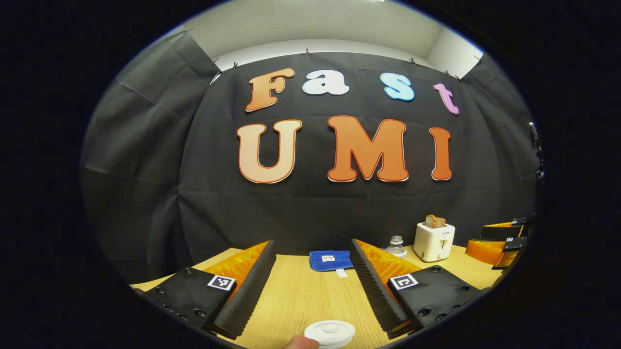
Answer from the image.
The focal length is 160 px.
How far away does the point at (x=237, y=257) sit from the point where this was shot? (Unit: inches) 4.1
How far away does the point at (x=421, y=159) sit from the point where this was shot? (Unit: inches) 23.0
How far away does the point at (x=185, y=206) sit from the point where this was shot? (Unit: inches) 22.6
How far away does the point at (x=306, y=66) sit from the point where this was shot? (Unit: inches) 27.3
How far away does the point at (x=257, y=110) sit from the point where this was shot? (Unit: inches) 27.2
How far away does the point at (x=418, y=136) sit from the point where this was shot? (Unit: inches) 23.3
